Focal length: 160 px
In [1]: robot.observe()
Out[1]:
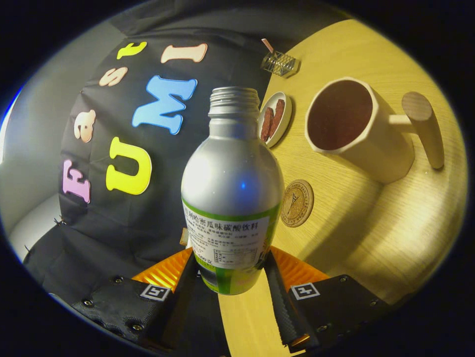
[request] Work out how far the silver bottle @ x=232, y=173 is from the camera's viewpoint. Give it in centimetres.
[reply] 7.4
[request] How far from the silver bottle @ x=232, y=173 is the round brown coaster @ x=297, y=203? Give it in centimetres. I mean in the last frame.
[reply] 24.8
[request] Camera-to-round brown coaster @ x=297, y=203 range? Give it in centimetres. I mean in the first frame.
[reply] 28.7
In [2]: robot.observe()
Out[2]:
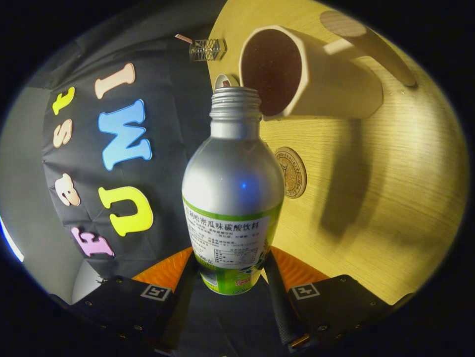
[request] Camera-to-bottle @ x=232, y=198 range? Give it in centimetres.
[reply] 7.3
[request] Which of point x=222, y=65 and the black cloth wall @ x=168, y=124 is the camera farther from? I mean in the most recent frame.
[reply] black cloth wall @ x=168, y=124
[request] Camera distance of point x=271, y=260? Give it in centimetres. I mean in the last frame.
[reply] 11.4
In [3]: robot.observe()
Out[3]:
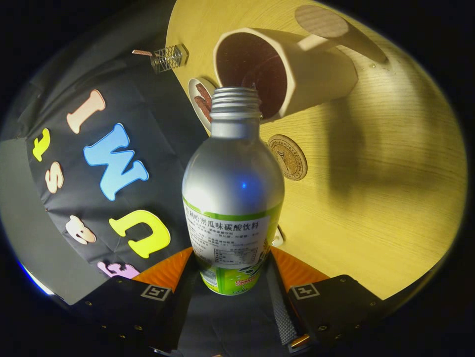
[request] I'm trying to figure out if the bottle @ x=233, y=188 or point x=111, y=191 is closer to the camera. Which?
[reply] bottle @ x=233, y=188
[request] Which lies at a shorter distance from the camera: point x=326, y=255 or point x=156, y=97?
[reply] point x=326, y=255
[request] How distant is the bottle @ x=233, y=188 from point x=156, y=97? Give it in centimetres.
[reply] 81.0
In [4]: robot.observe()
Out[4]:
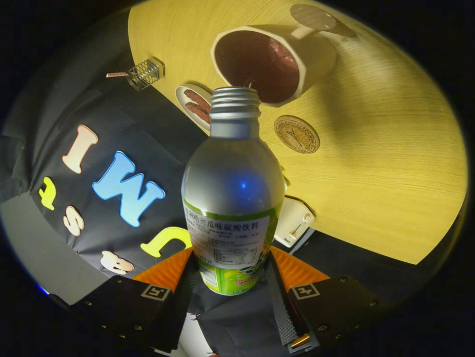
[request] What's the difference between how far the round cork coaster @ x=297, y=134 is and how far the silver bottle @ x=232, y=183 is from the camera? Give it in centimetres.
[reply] 20.5
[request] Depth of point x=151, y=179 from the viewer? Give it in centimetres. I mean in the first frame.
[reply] 73.0
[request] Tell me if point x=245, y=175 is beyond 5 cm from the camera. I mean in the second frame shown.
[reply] Yes
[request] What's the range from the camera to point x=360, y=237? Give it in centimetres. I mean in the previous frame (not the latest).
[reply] 19.4
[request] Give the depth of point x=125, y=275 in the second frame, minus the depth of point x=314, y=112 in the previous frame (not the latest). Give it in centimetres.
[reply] 56.5
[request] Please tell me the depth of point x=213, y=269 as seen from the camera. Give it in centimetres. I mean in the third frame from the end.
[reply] 9.9
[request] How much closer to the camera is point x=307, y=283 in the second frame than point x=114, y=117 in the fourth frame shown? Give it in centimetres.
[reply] 53.2
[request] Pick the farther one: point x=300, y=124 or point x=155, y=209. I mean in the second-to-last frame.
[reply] point x=155, y=209
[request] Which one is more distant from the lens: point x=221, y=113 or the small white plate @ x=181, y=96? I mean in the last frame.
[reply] small white plate @ x=181, y=96
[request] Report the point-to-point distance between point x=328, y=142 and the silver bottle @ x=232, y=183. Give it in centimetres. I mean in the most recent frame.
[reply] 23.4
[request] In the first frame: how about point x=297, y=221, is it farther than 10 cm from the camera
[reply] Yes
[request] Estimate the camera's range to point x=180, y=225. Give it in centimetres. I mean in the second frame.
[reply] 75.9
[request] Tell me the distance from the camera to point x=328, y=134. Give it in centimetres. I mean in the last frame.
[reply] 22.2
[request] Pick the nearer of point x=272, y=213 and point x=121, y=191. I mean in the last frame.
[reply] point x=272, y=213
